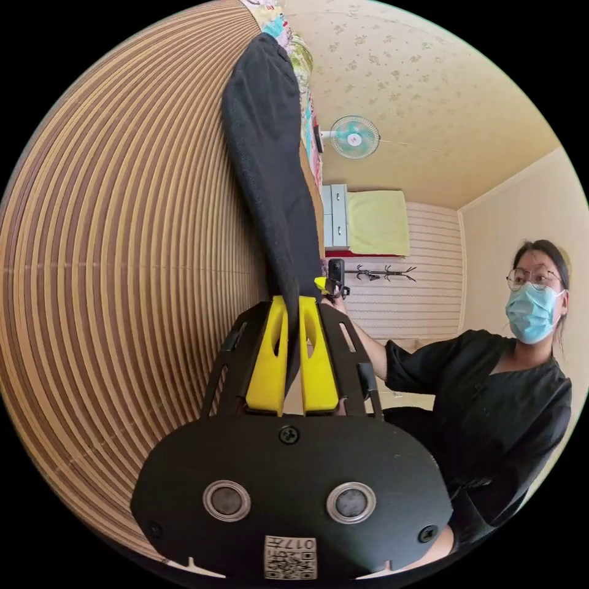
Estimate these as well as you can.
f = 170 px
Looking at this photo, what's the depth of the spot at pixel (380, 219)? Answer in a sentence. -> The depth is 2.18 m.
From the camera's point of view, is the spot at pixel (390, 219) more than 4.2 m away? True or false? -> false
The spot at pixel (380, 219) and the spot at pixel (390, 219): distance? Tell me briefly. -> 0.16 m or so.
